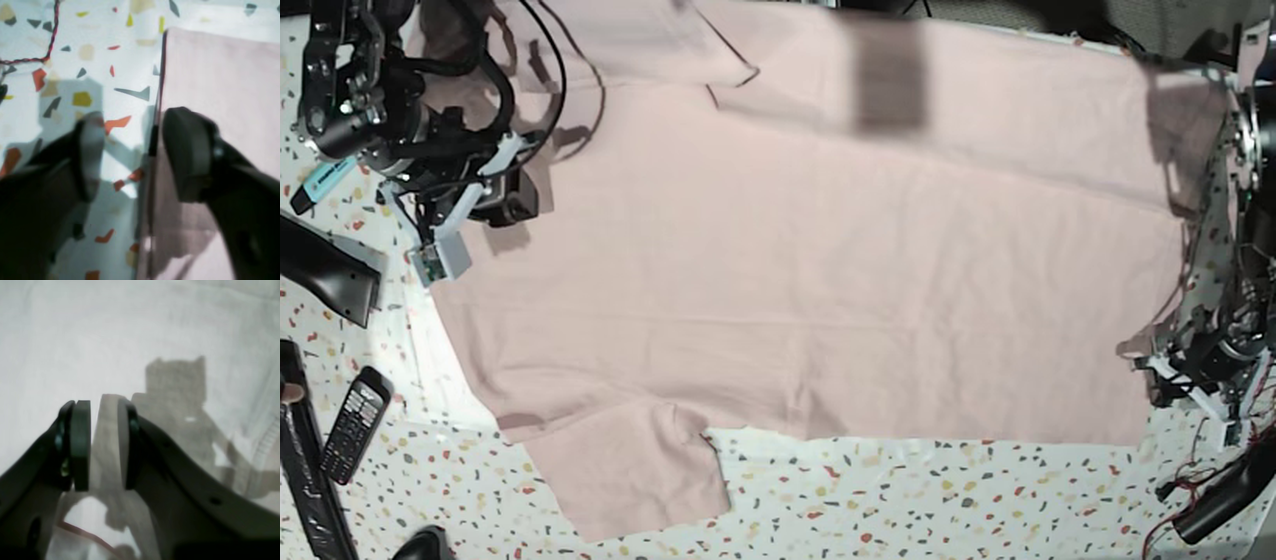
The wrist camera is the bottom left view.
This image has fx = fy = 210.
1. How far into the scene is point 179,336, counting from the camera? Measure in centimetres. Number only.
17.9
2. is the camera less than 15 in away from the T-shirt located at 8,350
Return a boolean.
true
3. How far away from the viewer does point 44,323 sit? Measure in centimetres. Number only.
16.9
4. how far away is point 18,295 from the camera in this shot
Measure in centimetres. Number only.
16.8
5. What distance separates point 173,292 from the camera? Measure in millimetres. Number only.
180
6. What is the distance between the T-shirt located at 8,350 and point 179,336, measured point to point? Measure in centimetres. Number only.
14.4
